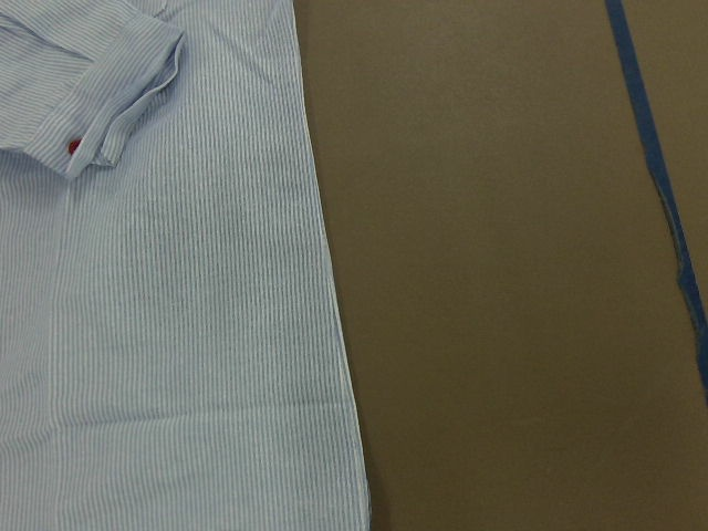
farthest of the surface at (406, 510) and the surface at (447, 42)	the surface at (447, 42)
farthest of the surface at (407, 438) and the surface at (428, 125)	the surface at (428, 125)
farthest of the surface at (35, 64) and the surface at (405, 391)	the surface at (35, 64)
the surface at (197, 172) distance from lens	301mm
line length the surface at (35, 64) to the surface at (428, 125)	255mm
